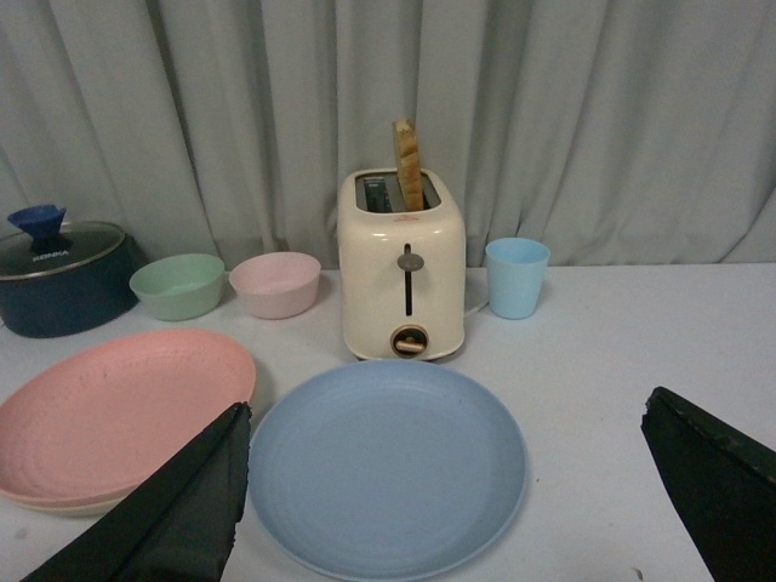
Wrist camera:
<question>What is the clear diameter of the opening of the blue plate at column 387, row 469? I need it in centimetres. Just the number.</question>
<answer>20.9</answer>
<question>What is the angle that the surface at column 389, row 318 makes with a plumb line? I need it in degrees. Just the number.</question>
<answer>3</answer>
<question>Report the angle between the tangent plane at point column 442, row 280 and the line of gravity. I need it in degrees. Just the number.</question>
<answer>5</answer>
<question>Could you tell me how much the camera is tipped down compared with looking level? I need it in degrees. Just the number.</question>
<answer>30</answer>
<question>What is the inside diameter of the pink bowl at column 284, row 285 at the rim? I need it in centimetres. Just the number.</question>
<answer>10.6</answer>
